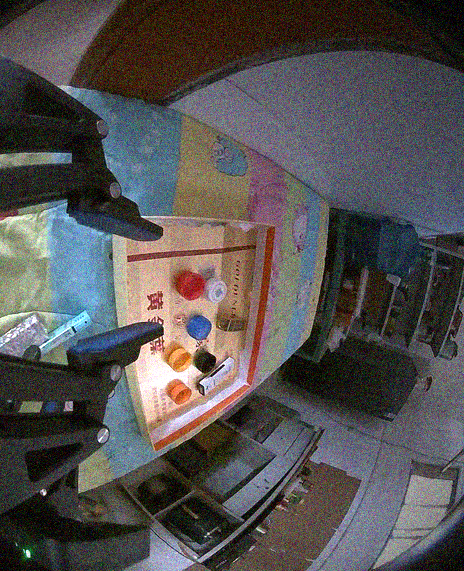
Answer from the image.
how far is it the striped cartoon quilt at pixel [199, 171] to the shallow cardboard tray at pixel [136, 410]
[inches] 11.2 inches.
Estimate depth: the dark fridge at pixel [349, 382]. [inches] 67.1 inches.
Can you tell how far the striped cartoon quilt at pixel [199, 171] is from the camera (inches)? 8.8 inches.
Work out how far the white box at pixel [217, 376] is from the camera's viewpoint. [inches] 12.6 inches.
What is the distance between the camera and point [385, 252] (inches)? 31.2 inches.
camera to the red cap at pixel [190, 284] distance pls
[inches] 9.3 inches.
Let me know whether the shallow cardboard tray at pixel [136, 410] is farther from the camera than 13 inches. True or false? False.
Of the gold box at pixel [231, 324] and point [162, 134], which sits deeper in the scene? The gold box at pixel [231, 324].
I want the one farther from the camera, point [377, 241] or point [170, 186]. Point [377, 241].
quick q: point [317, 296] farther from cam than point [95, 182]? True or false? True.
